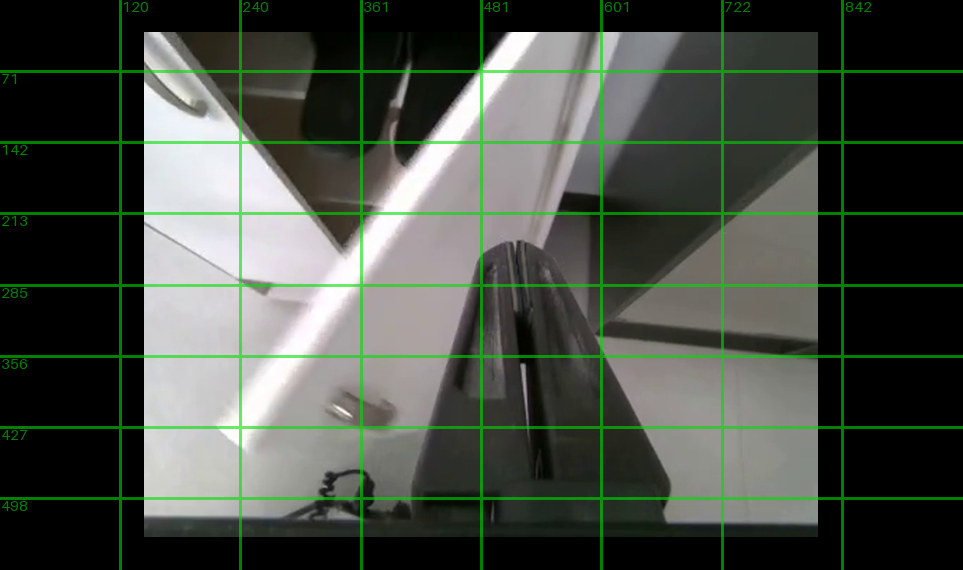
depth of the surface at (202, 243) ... 30 inches
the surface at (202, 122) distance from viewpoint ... 16 inches
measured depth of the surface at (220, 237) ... 29 inches
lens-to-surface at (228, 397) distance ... 39 inches
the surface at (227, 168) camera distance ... 20 inches
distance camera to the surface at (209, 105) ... 15 inches
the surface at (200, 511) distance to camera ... 37 inches
